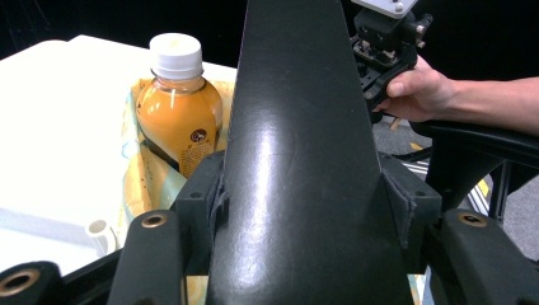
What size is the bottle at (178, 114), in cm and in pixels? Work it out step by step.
Physical size ≈ 8.4 cm
Edges: (167, 161), (196, 39)
Apparent size = √((196 - 167)² + (161 - 39)²) = 125 px
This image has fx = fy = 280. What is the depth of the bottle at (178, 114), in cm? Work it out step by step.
Depth = focal length · physical size / apparent size = 280 · 8.4 / 125 = 18.8 cm
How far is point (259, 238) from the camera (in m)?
0.07
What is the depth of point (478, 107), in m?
0.34
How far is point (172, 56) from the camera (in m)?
0.16
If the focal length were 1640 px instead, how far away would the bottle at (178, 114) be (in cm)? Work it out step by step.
Depth = focal length · physical size / apparent size = 1640 · 8.4 / 125 = 110.2 cm
